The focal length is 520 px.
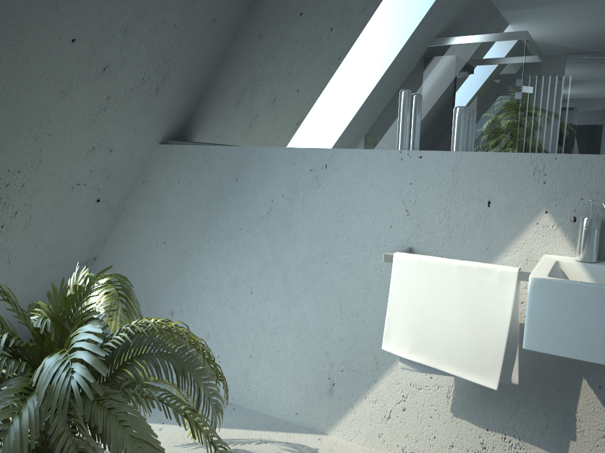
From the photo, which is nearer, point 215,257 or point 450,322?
point 450,322

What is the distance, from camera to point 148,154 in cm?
259

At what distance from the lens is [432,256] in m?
1.76

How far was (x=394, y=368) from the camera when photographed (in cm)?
207

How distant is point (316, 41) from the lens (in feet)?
7.29

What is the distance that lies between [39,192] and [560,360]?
2.14 m

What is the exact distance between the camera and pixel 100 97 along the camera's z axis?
2120 millimetres

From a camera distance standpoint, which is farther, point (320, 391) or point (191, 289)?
point (191, 289)

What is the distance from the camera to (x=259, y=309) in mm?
2378

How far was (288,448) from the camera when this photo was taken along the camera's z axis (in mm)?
2150

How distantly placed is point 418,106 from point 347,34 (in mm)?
435

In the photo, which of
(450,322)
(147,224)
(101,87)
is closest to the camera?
(450,322)

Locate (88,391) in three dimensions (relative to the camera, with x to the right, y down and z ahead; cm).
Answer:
(-47, 36, 114)

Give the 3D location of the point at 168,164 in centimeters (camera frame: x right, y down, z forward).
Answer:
(-66, -31, 257)

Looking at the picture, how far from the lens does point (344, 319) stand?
2.16 m

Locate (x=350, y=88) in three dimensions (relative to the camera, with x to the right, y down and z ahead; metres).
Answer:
(0.20, -0.57, 2.17)

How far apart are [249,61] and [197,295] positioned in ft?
3.74

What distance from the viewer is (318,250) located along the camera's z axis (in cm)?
219

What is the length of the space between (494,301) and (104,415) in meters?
1.18

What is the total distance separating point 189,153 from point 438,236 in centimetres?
124

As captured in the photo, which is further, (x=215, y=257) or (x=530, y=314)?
(x=215, y=257)

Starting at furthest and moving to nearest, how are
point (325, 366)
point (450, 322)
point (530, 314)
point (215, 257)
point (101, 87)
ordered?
1. point (215, 257)
2. point (325, 366)
3. point (101, 87)
4. point (450, 322)
5. point (530, 314)

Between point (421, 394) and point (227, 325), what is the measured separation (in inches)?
37.6
